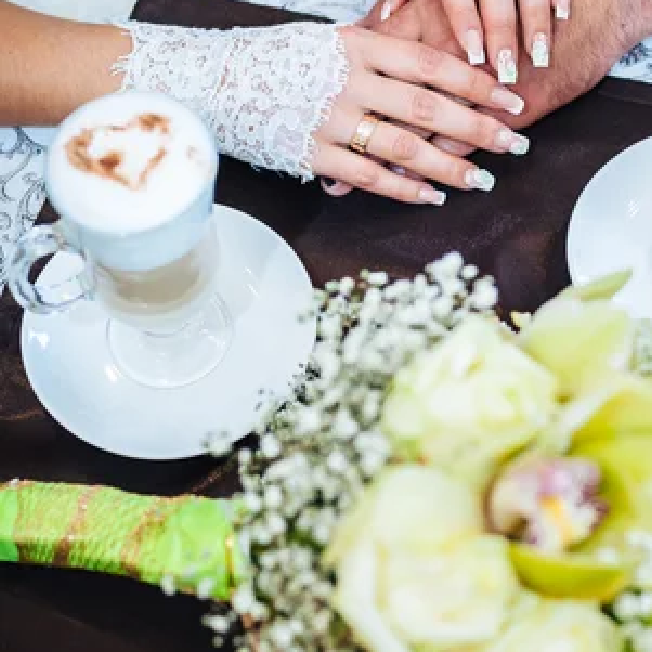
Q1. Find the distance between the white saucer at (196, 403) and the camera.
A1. Roughly 88cm

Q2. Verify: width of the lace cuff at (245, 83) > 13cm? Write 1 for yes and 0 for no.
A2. 0

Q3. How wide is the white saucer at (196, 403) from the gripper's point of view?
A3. Roughly 14cm

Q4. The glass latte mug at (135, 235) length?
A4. Roughly 13cm

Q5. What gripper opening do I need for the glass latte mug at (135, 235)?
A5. Roughly 9cm

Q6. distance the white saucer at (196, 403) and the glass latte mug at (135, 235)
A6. Roughly 12cm

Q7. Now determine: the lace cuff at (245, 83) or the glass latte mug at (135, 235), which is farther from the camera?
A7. The lace cuff

